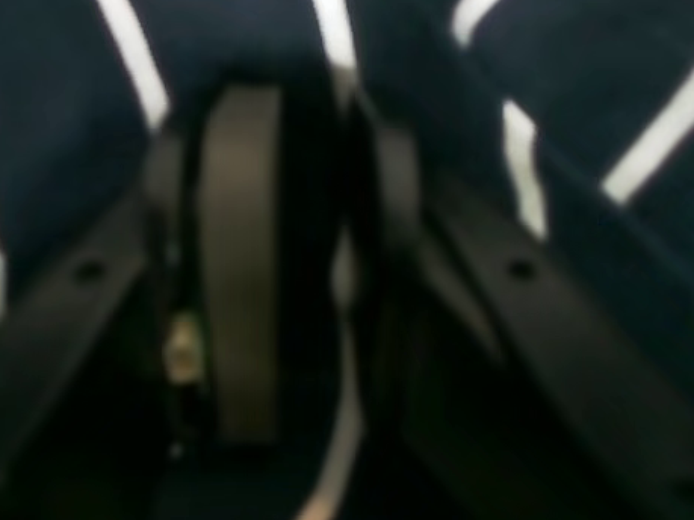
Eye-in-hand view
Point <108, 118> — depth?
11.3 centimeters.
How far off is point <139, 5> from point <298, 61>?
2.2 centimeters.
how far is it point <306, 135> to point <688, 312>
5.5 centimeters.
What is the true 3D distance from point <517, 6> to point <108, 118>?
5.7 centimeters.
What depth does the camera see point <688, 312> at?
11.1 centimeters.
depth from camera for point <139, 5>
10.6 centimeters.
